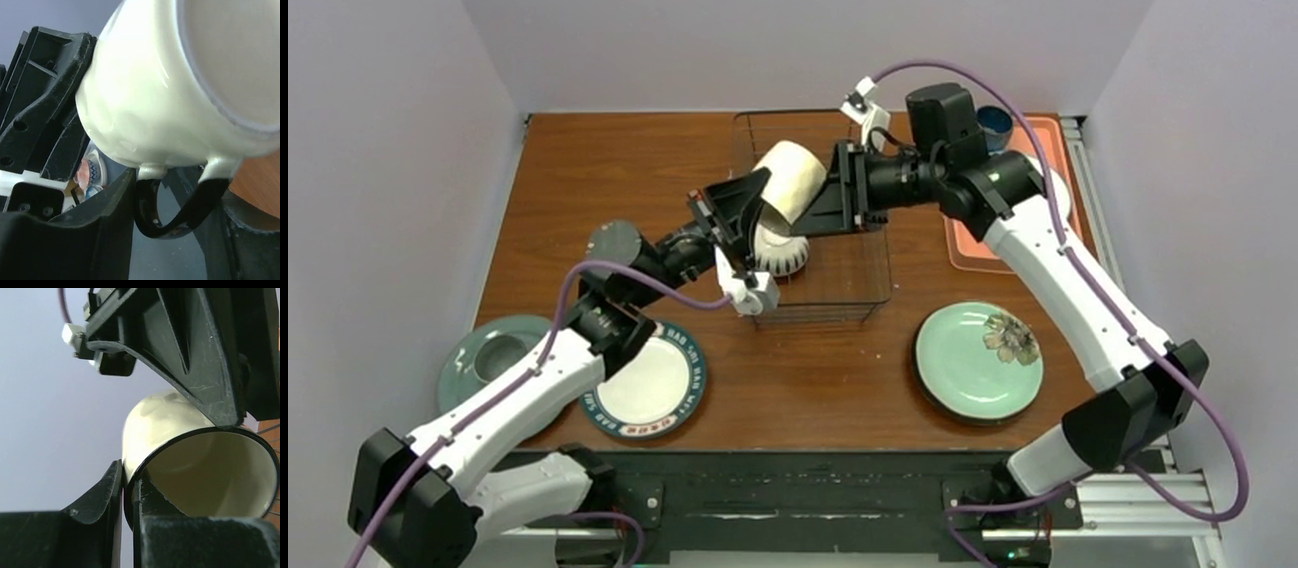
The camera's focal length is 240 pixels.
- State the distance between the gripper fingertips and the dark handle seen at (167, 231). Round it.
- 0.05 m
